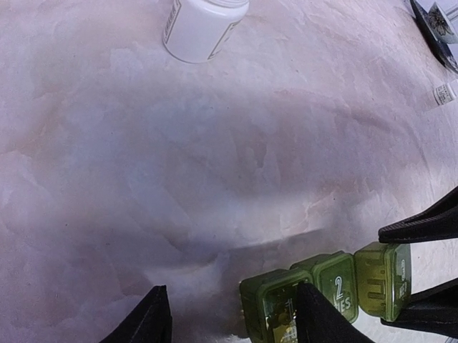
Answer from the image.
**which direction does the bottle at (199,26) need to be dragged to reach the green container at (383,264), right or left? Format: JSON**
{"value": "right"}

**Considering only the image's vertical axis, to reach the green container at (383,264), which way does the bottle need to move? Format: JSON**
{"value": "down"}

